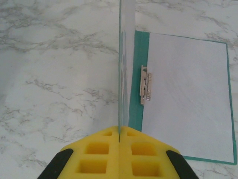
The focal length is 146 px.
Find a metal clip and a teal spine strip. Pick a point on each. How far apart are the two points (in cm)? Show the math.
Metal clip: at (145, 85), depth ≈ 35.3 cm
Teal spine strip: at (139, 56), depth ≈ 37.5 cm
Offset in the image plane ≈ 7.6 cm
Depth offset = 37.5 - 35.3 = 2.2 cm
Total distance = √(offset in the image plane² + depth offset²) = √(7.6² + 2.2²) = 7.9 cm
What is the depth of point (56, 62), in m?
0.362
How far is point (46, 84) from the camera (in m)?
0.347
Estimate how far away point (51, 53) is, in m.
0.368
